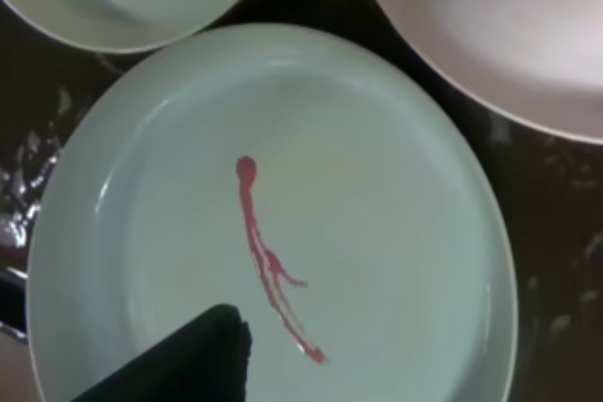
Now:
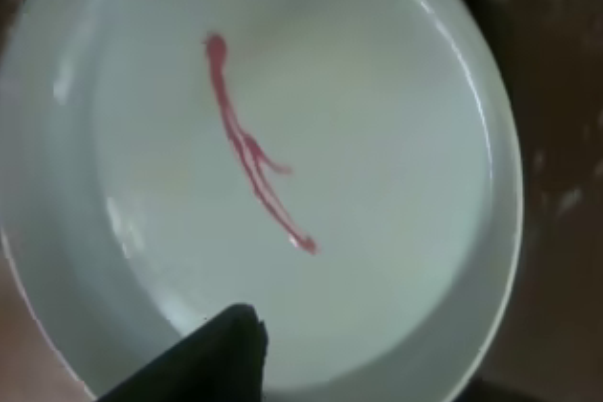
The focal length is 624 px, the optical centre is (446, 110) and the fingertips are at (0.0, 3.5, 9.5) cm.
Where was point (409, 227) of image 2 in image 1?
[412, 342]
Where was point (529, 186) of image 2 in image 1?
[523, 308]
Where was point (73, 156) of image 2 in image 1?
[103, 258]
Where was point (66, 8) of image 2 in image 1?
[116, 127]
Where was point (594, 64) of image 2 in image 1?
[581, 203]
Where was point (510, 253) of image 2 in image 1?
[505, 372]
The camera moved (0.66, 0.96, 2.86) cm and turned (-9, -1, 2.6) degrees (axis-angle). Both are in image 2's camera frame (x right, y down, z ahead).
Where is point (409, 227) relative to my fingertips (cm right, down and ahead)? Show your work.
Match in image 1: (412, 342)
Lens distortion: small
With the camera's turn undone = (412, 342) rotated by (9, 1, -2.6) degrees = (432, 237)
Parallax in x = 432 - 409 = 23 px
Pixels from centre = 432 - 446 = -14 px
Depth = (focal length × move right - pixels from centre × move ahead) / parallax = (624 × 0.66 - (-14) × 2.86) / 23 = (411.84 - (-40.04)) / 23 = 451.88 / 23 = 19.6 cm
Right of the camera = (x - centre x) × depth / focal length = (409 - 446) × 19.6 / 624 = -1.2 cm
Down from the camera = (y - centre y) × depth / focal length = (227 - 110) × 19.6 / 624 = 3.7 cm
Offset = (right, down, depth) - fingertips = (-1.2, 3.7, 19.6) - (0.0, 3.5, 9.5) = (-1.2, 0.2, 10.1) cm
Is that point where the fingertips would close? no
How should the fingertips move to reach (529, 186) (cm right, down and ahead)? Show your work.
Match in image 1: (523, 308)
Lens distortion: small, but the shift is too small to rely on once the turn is undone
Depth ≈ 19.1 cm
Right of the camera = (x - centre x) × depth / focal length = (529 - 446) × 19.1 / 624 = 2.5 cm
Down from the camera = (y - centre y) × depth / focal length = (186 - 110) × 19.1 / 624 = 2.3 cm
Offset = (right, down, depth) - fingertips = (2.5, 2.3, 19.1) - (0.0, 3.5, 9.5) = (2.5, -1.2, 9.6) cm
Is that point where the fingertips would close? no
